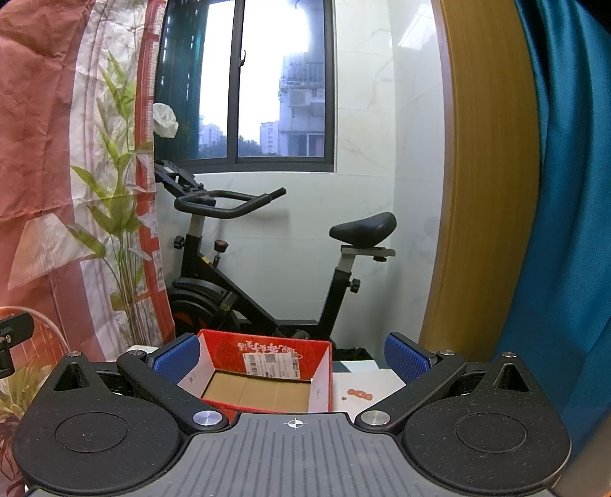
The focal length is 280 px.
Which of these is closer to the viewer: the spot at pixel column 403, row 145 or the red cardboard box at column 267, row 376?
red cardboard box at column 267, row 376
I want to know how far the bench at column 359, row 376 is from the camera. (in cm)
67.7
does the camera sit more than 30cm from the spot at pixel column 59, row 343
yep
